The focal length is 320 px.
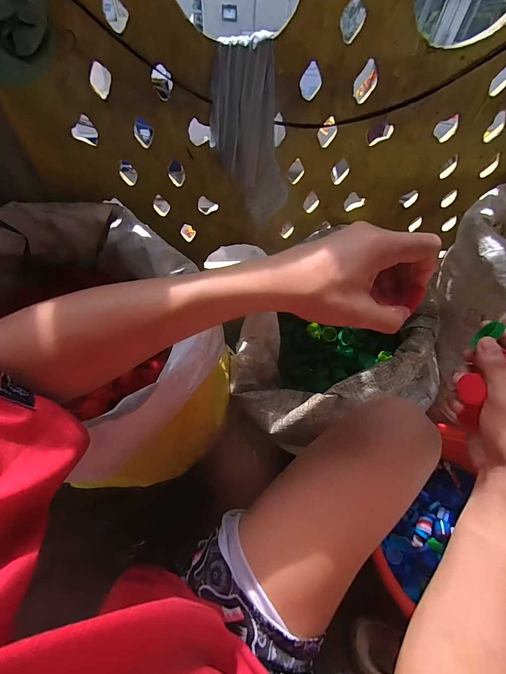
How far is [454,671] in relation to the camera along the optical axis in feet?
0.769

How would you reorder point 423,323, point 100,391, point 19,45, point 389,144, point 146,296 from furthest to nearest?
point 423,323, point 389,144, point 100,391, point 19,45, point 146,296

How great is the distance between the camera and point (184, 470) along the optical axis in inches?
19.41

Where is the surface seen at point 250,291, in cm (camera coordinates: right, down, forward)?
(-0.2, -3.4, 23.9)

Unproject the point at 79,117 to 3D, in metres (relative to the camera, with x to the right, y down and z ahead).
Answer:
(-0.247, -0.312, 0.450)

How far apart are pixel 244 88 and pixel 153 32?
122mm

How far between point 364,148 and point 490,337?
0.403 metres

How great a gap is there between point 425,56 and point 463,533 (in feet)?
1.846

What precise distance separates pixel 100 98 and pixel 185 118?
11.4 centimetres

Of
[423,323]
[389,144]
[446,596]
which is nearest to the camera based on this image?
[446,596]

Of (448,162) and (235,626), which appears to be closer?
(235,626)

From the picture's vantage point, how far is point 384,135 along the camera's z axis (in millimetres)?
513

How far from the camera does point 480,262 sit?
0.510 metres

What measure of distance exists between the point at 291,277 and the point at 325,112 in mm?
386

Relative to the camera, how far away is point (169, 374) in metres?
0.347

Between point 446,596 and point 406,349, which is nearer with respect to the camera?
point 446,596

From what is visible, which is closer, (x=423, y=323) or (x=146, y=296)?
(x=146, y=296)

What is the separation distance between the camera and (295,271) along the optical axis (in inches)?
9.29

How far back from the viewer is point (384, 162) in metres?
0.555

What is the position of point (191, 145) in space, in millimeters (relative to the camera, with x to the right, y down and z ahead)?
(-97, -303, 502)

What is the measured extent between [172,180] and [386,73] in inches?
14.00

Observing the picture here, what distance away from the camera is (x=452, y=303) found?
60.8cm

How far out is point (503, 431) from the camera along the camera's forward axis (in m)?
0.263
